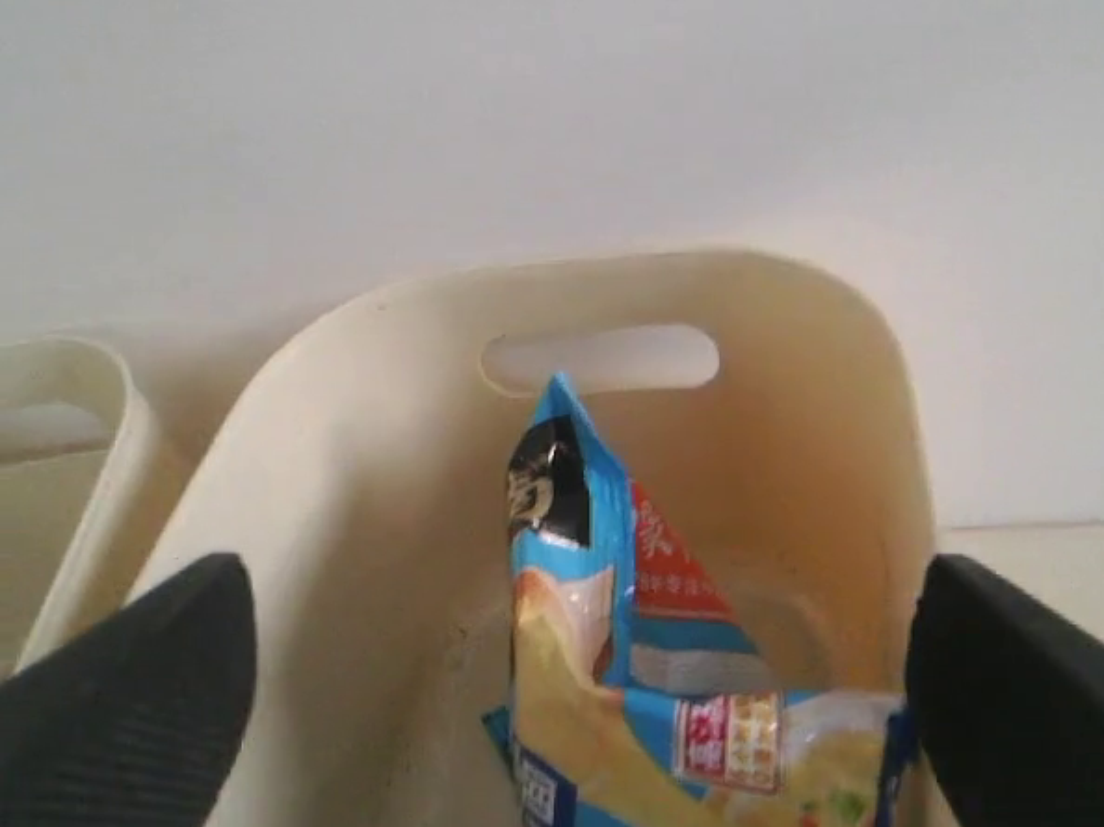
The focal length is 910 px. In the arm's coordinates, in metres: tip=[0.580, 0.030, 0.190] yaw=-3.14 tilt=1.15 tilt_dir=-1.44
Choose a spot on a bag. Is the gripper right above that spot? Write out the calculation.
Bag: pixel (616, 688)
Where the gripper would land: (687, 813)
Gap right in the picture ≈ -0.011 m
Gap up in the picture ≈ 0.020 m
Picture right, in the arm's axes = (cos(yaw), sin(yaw)) = (cos(-3.14), sin(-3.14)) = (-1.000, -0.002)
Picture up, in the arm's axes = (-sin(yaw), cos(yaw)) = (0.002, -1.000)
Move = gap right × picture right + gap up × picture up = -0.011 × (-1.000, -0.002) + 0.020 × (0.002, -1.000) = (0.011, -0.020) m
New position = tip + move = (0.580, 0.030) + (0.011, -0.020) = (0.591, 0.010) m
Length of the move = √(0.011² + (-0.020)²) = 0.023 m
Lined up (within 0.02 m)? 0.023 ≥ 0.02, so no
